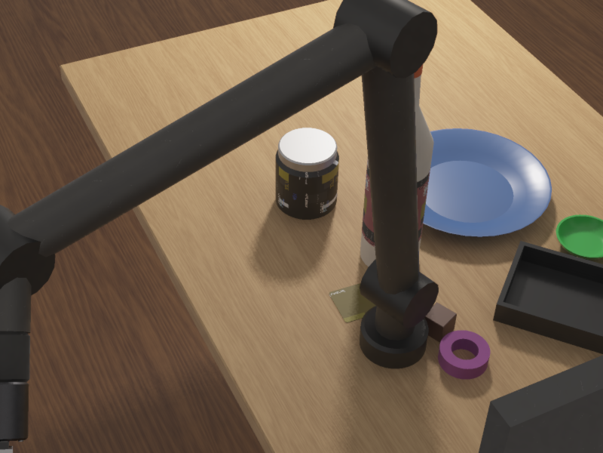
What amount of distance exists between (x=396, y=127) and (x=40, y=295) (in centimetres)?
159.5

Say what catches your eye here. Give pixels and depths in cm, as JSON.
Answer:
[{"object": "plate", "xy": [483, 184], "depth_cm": 144.5}, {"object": "block", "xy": [440, 322], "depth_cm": 122.4}]

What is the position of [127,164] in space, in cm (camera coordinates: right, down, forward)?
(-14.7, -5.3, 87.7)

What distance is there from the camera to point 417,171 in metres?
1.210

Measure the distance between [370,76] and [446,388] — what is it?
43.8 cm

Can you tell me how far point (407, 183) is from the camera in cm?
100.7

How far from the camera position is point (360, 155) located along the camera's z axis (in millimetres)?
1494

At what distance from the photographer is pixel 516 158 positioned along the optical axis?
4.815 feet

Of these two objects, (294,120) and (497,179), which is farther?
(294,120)

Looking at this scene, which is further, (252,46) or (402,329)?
(252,46)

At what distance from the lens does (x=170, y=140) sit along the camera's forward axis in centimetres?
87.5

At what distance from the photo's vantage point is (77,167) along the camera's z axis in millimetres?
2695

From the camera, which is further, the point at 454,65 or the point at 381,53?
the point at 454,65

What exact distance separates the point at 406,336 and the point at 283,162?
292 mm

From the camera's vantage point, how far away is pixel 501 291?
1262 mm

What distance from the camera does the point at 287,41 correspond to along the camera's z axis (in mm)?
1704

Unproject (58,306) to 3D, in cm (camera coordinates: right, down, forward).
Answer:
(-54.8, 17.9, 234.2)

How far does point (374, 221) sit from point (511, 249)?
0.352 m
